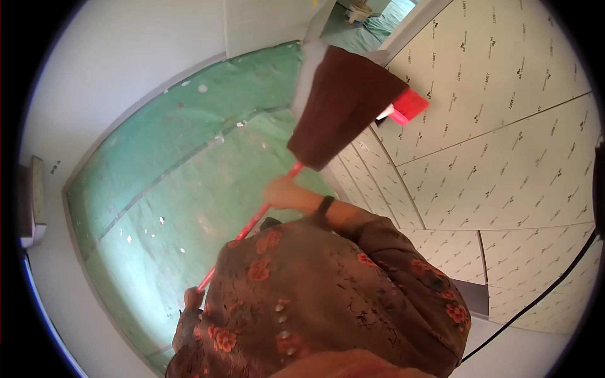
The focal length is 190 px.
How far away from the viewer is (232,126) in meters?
1.330

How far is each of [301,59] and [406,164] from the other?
58.15 inches

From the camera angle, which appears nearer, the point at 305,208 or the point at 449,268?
the point at 305,208

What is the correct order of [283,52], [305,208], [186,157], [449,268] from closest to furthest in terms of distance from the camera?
[305,208]
[449,268]
[186,157]
[283,52]

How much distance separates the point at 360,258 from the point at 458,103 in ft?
1.828

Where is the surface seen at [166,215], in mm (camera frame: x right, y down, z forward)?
(-1087, 178, 1136)

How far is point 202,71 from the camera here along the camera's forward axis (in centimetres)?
126.9

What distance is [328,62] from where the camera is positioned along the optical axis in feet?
1.660

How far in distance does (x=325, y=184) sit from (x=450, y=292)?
4.476 ft

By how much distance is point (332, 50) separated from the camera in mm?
487

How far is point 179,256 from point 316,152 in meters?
1.327

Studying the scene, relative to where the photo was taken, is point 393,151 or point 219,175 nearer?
point 393,151

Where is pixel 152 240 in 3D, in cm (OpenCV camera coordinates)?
(-124.8, 37.8, 109.0)

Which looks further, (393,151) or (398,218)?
(398,218)

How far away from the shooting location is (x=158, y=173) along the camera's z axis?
1.157 metres

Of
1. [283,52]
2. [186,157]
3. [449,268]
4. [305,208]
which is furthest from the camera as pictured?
[283,52]

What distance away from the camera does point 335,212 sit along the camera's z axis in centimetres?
40.8

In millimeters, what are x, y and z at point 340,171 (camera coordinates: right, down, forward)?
(191, -139, 1346)

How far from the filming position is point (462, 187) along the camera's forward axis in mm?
567

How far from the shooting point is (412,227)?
3.101 feet

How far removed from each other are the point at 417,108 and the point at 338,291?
494mm

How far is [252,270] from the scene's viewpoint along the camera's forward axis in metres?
0.260

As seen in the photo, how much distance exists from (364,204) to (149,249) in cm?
169.0
